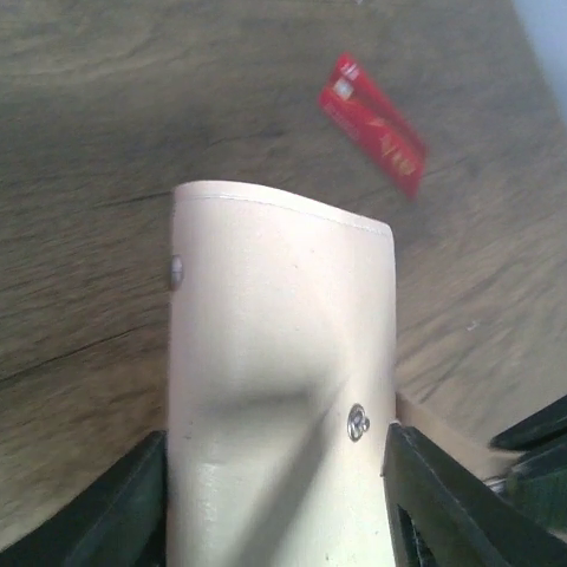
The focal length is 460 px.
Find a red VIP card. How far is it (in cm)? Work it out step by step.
Location: (351, 99)
Edge pixels: (331, 76), (421, 174)
Size in the image = √((421 - 331)² + (174 - 76)²) = 133 px
Real size ≈ 8.4 cm
Distance from the camera = focal length × real size / size in the image = 460 × 8.4 / 133 = 29.1 cm
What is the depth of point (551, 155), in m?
0.452
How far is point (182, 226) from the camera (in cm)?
8.4
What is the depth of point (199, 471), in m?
0.078
